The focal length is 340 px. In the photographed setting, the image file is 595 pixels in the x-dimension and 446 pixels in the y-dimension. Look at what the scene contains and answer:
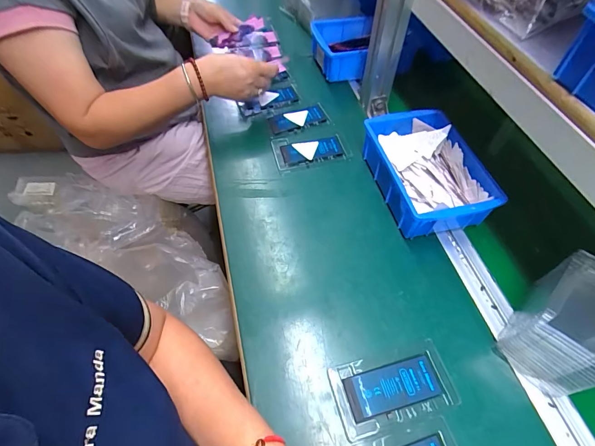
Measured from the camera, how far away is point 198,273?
71.8cm

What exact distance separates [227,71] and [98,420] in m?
0.499

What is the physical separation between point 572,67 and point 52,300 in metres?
0.445

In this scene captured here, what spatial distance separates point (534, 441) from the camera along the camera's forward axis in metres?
0.349

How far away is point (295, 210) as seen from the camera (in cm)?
51.8

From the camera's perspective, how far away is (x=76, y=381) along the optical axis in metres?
0.213

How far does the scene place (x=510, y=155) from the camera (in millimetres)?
852

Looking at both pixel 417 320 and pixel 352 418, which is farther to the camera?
pixel 417 320

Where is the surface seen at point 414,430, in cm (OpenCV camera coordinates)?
(12.0, 21.4, 35.2)

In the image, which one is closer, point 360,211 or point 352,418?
point 352,418

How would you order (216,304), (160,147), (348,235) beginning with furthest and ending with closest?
(160,147) > (216,304) > (348,235)

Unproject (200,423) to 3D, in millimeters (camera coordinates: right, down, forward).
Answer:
(-90, 186, 319)

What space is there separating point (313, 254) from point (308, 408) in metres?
0.192

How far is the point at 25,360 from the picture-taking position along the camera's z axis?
19.1 cm

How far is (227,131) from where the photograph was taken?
2.206 ft

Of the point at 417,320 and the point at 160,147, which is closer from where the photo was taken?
the point at 417,320

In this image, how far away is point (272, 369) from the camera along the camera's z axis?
0.392 m

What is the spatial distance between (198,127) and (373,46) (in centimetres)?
48.5

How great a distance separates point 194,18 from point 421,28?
467mm

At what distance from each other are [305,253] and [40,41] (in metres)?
0.478

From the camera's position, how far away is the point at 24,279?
20.0 centimetres

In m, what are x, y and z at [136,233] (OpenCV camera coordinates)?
(-0.374, 0.024, 0.798)

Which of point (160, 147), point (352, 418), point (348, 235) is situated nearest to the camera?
point (352, 418)
